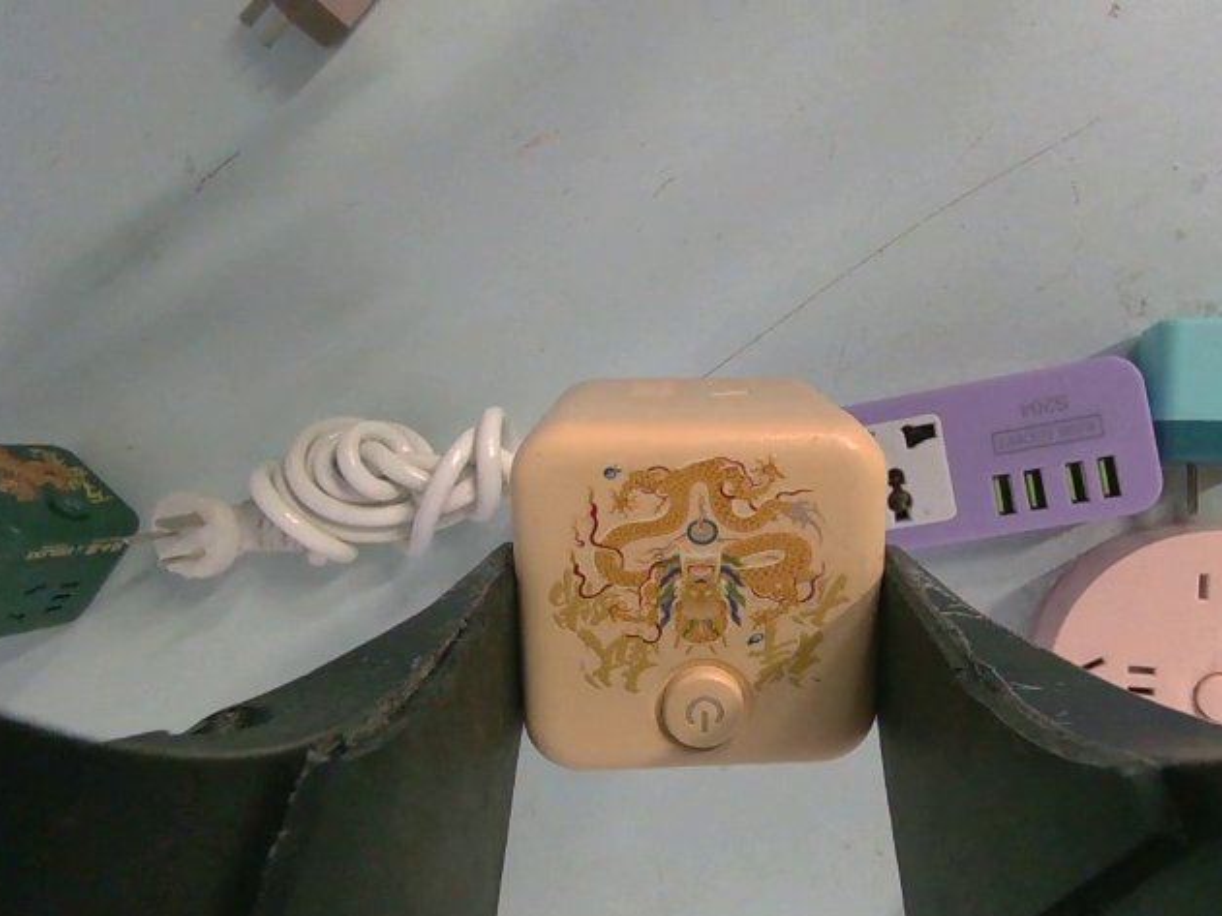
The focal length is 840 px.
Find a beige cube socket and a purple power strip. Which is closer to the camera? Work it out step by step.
Beige cube socket: pixel (700, 485), depth ~ 12.0 cm
Purple power strip: pixel (1019, 454), depth ~ 25.7 cm
Compare the depths: 12.0 < 25.7
Closer to the camera: beige cube socket
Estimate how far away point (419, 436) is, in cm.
32.0
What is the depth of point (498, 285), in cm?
32.1
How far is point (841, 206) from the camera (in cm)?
29.6
